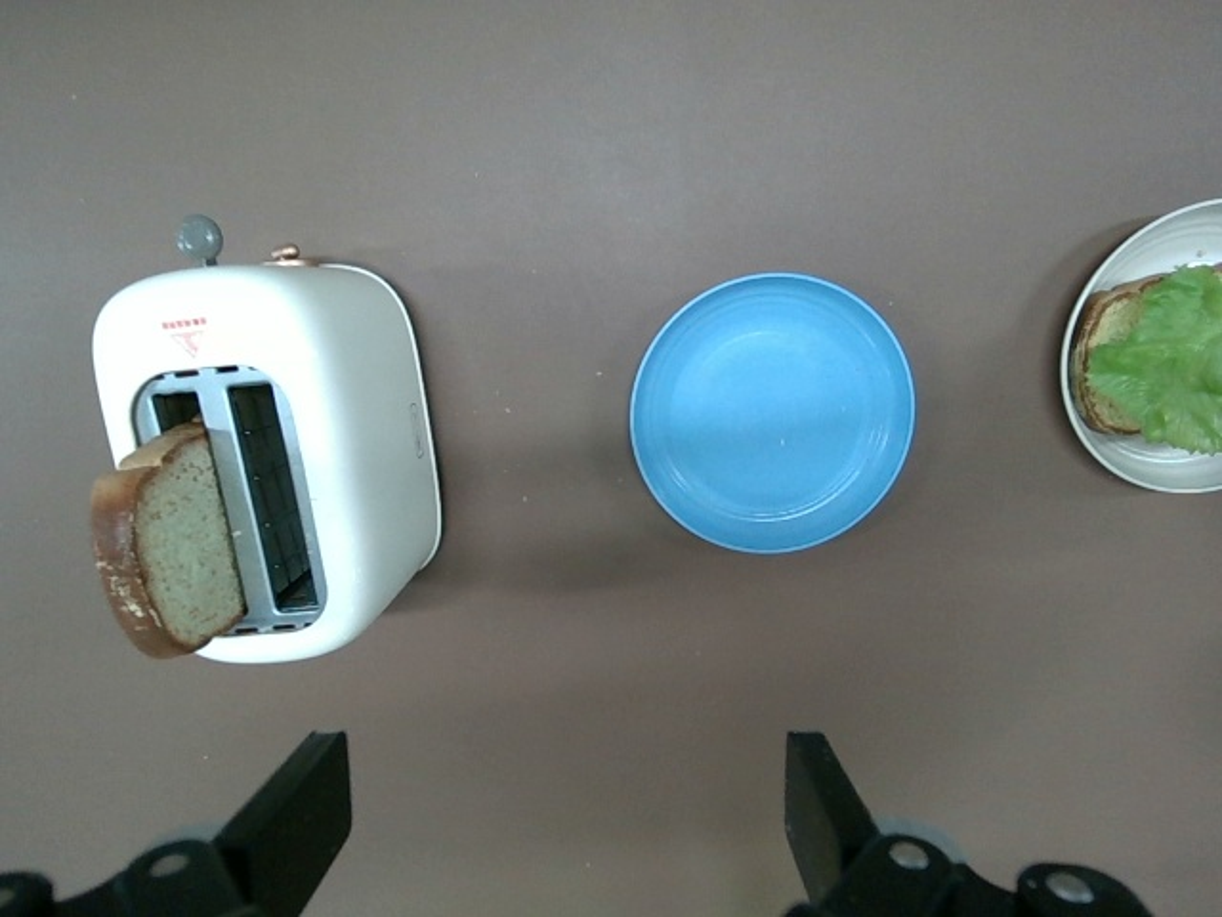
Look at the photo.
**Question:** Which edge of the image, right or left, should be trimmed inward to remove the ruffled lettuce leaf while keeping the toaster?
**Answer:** Right.

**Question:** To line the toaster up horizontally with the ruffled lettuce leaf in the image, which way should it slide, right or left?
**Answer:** Right.

